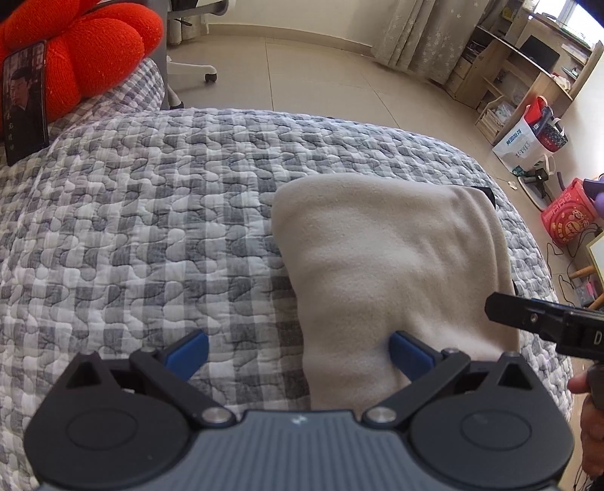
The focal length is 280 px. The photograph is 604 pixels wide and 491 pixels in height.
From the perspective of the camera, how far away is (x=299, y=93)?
1.150 metres

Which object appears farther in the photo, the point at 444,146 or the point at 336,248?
the point at 444,146

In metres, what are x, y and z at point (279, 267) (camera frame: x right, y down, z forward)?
(-0.014, 0.001, 0.211)

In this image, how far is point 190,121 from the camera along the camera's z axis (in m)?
0.281

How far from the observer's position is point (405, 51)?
59.03 inches

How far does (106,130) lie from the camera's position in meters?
0.240

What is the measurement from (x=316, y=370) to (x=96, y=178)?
26.4 cm

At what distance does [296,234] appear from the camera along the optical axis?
16.8cm

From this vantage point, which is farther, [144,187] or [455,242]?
[144,187]

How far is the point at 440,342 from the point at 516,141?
5.950ft

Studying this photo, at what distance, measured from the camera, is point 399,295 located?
0.494 feet

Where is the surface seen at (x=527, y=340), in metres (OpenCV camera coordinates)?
(0.257, 0.084, 0.229)

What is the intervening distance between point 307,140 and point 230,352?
23.7 centimetres

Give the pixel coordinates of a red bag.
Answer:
[566, 219]

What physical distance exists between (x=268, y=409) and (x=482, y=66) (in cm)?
253.1

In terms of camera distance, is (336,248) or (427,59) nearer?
(336,248)

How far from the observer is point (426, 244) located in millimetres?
171

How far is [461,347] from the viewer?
0.519ft
